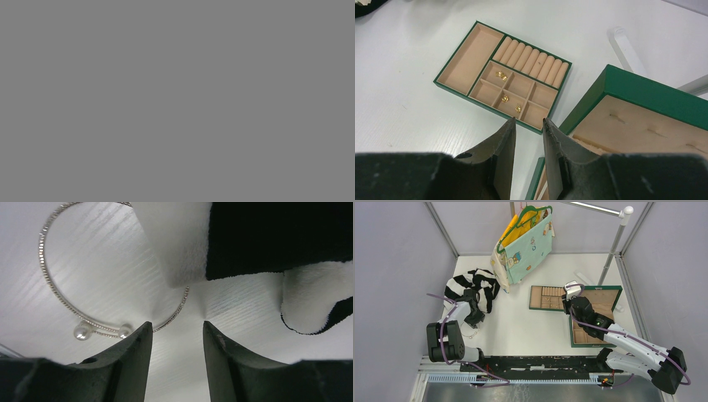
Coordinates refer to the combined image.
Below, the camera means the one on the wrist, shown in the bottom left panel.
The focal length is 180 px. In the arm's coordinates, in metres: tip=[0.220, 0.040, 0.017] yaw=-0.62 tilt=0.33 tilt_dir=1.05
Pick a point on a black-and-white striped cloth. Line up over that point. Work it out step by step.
Black-and-white striped cloth: at (270, 239)
Where the gripper would land: (177, 320)
Gap right in the image ≈ 0.035 m
Gap up in the image ≈ 0.079 m
Image right, in the arm's axes = (cos(yaw), sin(yaw)) = (cos(-0.62), sin(-0.62)) = (0.814, -0.581)
Image up, in the arm's axes = (-sin(yaw), cos(yaw)) = (0.581, 0.814)
Move = gap right * image right + gap up * image up = 0.035 * (0.814, -0.581) + 0.079 * (0.581, 0.814) = (0.074, 0.044) m
Target = tip + move = (0.220, 0.040) + (0.074, 0.044) = (0.294, 0.084) m
Distance to move = sqrt(0.074^2 + 0.044^2) = 0.086 m
Lined up before the move (within 0.02 m)? 0.086 >= 0.02, so no
